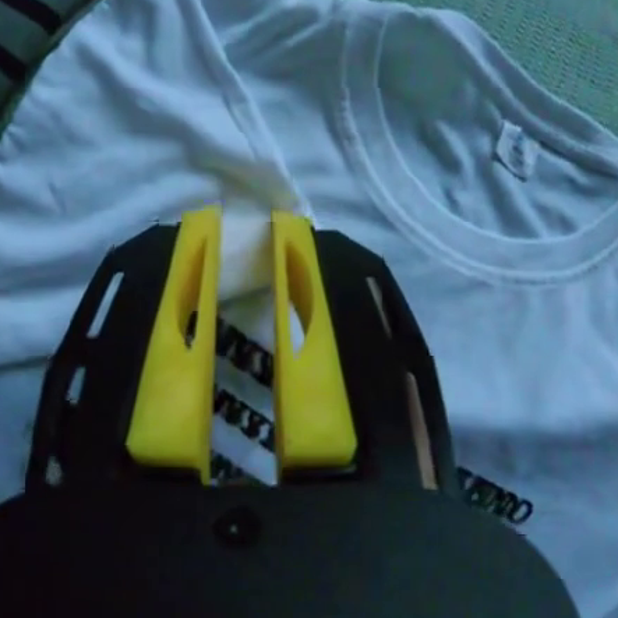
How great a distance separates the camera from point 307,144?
0.179 m

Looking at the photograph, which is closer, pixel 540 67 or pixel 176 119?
pixel 176 119

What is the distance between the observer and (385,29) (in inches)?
6.34

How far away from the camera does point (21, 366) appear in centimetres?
17.2

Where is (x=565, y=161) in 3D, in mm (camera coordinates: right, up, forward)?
(154, 78, 195)

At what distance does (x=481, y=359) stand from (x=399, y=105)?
132 millimetres

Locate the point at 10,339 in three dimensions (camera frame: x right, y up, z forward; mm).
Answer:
(-153, -23, 168)

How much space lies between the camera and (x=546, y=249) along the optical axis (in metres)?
0.188

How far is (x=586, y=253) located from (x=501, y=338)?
0.249ft

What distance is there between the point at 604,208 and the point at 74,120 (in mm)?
306

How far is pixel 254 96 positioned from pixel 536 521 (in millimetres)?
268

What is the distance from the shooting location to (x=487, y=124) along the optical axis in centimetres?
18.9

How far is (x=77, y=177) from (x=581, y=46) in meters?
0.347

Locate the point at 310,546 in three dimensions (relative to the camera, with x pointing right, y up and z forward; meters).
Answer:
(0.001, -0.033, 0.050)

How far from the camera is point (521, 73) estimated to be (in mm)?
176

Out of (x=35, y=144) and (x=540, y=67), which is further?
(x=540, y=67)

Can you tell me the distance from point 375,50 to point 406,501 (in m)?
0.190

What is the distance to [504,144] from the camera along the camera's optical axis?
18.9 centimetres

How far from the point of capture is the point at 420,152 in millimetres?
186

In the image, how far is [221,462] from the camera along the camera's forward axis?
0.168 metres
